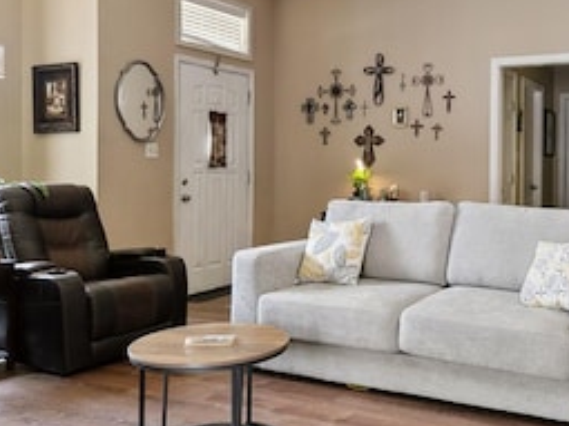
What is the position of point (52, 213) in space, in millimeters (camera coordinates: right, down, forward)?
(-1394, -20, 4491)

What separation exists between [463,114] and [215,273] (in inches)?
106

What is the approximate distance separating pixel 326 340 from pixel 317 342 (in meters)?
0.07

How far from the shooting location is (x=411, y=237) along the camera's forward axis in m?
3.80

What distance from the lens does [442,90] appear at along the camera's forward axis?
5733 mm

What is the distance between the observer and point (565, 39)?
503cm

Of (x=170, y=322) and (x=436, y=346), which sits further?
(x=170, y=322)

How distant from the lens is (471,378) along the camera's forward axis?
2973 millimetres

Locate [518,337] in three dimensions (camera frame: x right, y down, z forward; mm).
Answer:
(1034, 550, 2771)

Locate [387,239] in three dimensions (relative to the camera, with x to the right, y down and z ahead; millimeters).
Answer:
(631, 157, 3891)

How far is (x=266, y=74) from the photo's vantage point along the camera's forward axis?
22.0ft

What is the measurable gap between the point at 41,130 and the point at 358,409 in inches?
139

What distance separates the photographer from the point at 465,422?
115 inches

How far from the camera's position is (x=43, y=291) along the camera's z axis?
3.95 m

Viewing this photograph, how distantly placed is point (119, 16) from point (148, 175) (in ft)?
4.08

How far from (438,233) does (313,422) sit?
1.31 metres

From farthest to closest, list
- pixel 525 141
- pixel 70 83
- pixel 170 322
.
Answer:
pixel 525 141 → pixel 70 83 → pixel 170 322

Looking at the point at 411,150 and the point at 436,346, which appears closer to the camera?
the point at 436,346

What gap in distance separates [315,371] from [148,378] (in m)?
0.99

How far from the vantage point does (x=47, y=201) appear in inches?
176

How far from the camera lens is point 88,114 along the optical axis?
5.16m

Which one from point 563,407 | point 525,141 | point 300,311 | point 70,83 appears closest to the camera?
point 563,407

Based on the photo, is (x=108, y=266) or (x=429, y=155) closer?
(x=108, y=266)
